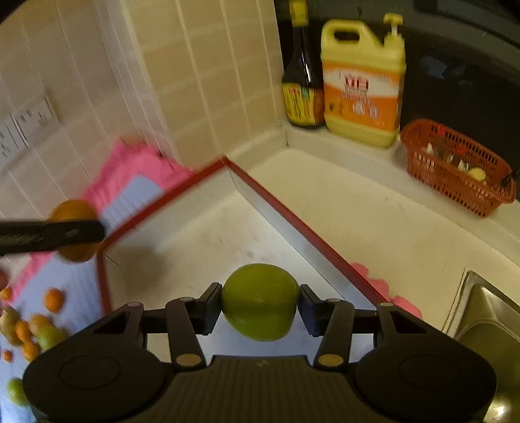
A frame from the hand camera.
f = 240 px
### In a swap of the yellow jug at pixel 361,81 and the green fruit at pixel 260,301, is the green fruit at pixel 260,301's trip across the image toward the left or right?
Right

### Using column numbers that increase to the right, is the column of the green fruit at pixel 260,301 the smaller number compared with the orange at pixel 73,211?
No

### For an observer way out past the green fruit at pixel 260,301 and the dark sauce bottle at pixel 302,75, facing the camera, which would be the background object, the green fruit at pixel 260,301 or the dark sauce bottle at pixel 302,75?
The green fruit

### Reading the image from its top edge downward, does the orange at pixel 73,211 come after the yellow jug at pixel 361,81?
Yes

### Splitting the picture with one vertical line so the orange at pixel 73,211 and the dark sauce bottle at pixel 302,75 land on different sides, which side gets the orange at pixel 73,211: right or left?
Left

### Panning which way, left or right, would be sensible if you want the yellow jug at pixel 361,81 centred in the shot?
Right

